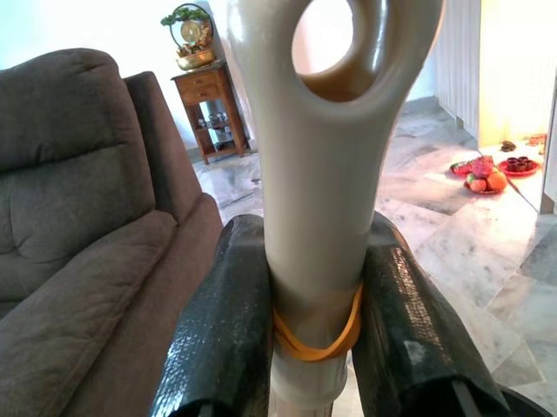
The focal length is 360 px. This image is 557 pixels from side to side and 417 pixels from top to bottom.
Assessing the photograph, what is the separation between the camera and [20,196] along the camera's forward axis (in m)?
0.849

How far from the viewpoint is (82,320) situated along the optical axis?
57.7 cm

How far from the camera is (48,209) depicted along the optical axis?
0.827 meters

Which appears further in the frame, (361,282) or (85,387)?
(85,387)

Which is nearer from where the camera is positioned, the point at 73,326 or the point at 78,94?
the point at 73,326

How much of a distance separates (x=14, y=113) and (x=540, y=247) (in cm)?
156.4

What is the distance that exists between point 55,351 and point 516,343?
3.361 ft

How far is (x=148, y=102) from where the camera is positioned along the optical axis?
0.916m

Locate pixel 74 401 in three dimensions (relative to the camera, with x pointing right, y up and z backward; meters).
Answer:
(-0.290, -0.274, -0.498)

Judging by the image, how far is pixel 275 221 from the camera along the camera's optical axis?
65 millimetres

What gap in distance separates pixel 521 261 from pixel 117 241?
1.212 meters

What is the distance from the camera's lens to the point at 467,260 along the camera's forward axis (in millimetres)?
1226

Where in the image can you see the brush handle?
(327, 175)

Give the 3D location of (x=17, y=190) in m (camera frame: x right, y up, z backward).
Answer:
(-0.631, 0.039, -0.851)

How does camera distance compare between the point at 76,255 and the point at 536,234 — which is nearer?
the point at 76,255

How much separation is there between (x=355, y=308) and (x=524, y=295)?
1.219 m

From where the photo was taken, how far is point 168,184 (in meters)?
0.925

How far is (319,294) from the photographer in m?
0.068
